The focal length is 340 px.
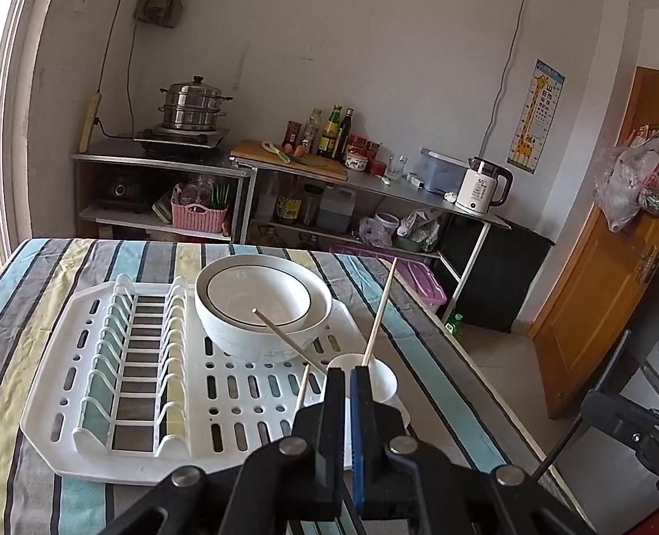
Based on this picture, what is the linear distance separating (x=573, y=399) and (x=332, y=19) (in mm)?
2113

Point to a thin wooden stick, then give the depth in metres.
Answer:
[302,387], 0.328 metres

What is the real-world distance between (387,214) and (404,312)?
124.0 centimetres

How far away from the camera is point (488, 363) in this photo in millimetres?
1642

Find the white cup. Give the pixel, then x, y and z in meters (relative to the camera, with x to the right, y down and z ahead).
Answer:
(382, 379), at (0.049, 0.106, 0.311)

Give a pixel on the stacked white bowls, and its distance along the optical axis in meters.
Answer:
(261,295), 0.398 meters

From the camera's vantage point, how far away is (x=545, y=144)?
1644 mm

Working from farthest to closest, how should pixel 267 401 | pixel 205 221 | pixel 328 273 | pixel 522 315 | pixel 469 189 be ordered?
pixel 522 315, pixel 469 189, pixel 205 221, pixel 328 273, pixel 267 401

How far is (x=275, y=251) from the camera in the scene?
620 millimetres

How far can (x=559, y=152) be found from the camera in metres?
1.669

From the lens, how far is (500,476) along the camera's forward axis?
5.8 cm

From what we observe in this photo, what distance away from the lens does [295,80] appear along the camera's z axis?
4.602 feet

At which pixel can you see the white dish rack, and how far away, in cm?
(71,396), 24.3 cm

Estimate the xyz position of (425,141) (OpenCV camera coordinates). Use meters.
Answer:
(0.471, -0.637, 1.589)

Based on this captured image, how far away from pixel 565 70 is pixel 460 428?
6.933 feet

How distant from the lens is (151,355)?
32.9 centimetres

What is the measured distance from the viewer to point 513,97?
1504 millimetres

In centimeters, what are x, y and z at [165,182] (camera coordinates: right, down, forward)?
(-66.1, -34.8, 124.4)

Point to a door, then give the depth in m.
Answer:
(619, 262), 1.204 m

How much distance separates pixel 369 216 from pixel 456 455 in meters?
1.511

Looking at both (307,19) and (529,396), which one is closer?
(307,19)

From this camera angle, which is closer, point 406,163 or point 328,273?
point 328,273
